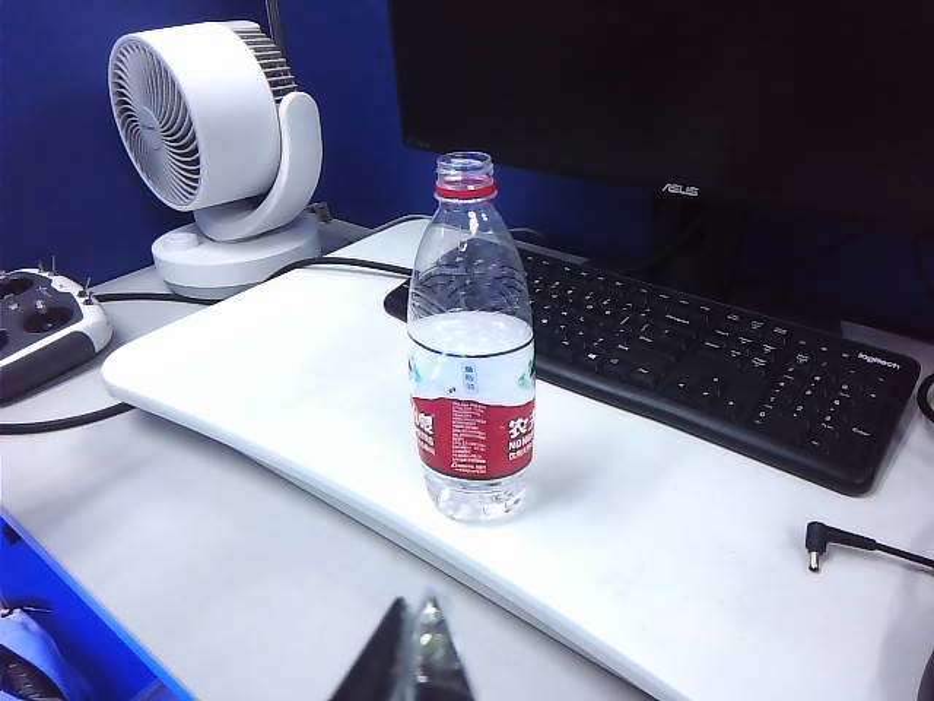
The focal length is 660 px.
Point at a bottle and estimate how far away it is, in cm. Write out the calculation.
Location: (472, 358)
Edges: (411, 338), (532, 334)
Size in the image = √((532 − 411)² + (338 − 334)²) = 121 px
Real size ≈ 6.8 cm
Distance from the camera = focal length × real size ÷ size in the image = 660 × 6.8 ÷ 121 = 37.1 cm
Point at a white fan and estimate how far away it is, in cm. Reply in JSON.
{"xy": [215, 123], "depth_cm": 70.4}
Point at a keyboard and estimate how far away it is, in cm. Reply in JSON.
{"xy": [806, 400], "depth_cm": 48.2}
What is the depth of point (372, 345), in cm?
61.2
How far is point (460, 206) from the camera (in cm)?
33.4
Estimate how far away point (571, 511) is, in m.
0.428
